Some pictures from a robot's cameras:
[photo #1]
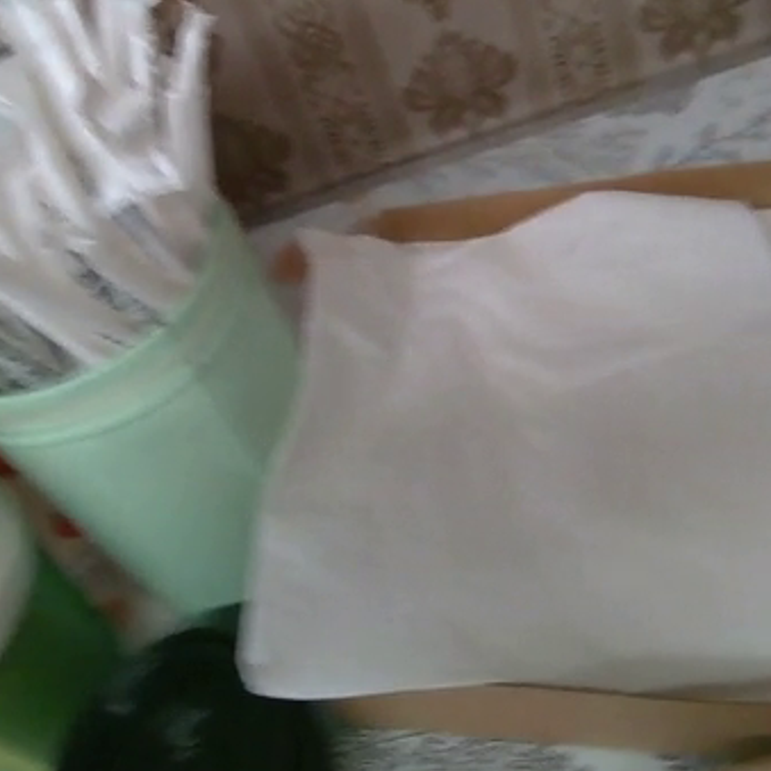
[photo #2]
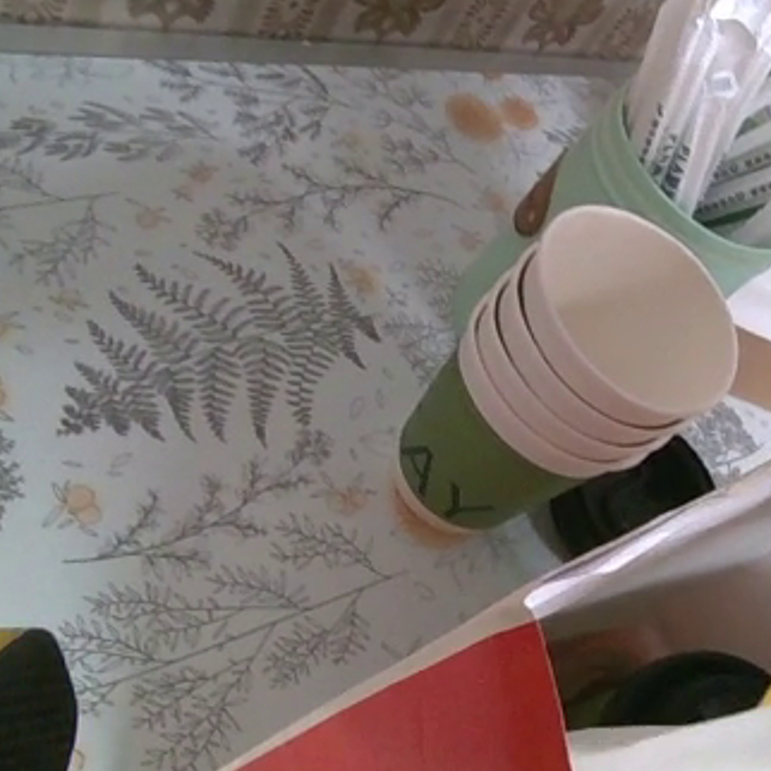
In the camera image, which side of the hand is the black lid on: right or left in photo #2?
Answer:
Right.
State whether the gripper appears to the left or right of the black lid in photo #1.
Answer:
Right.
